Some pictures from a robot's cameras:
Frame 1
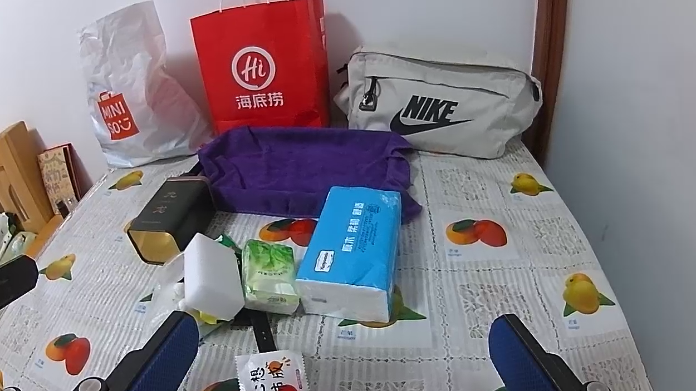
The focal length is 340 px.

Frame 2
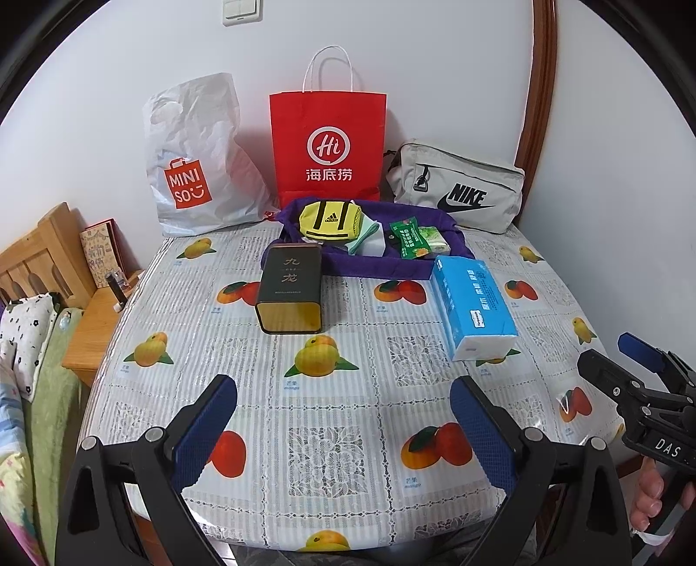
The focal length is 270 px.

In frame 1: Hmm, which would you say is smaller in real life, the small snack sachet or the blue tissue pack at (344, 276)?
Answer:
The small snack sachet
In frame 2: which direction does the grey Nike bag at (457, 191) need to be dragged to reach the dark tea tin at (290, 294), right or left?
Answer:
Left
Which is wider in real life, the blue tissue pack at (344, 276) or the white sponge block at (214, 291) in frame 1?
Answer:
The blue tissue pack
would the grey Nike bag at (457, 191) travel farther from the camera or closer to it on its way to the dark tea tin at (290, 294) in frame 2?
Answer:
Closer
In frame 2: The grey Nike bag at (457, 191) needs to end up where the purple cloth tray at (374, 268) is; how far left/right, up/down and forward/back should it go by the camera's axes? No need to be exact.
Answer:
8 inches left, 8 inches down and 4 inches back
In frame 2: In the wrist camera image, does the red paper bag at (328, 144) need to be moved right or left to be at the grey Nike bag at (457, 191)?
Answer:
Right
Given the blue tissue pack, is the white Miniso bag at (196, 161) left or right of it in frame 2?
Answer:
Left
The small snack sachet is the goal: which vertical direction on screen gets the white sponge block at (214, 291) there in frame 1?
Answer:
Down
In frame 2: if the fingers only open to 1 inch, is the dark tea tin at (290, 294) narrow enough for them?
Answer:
No
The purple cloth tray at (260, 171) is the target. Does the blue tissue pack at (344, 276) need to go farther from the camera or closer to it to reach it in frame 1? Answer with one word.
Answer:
Farther
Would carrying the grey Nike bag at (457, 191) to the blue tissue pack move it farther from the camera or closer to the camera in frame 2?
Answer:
Closer
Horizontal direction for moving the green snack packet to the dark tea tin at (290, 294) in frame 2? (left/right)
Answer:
Left
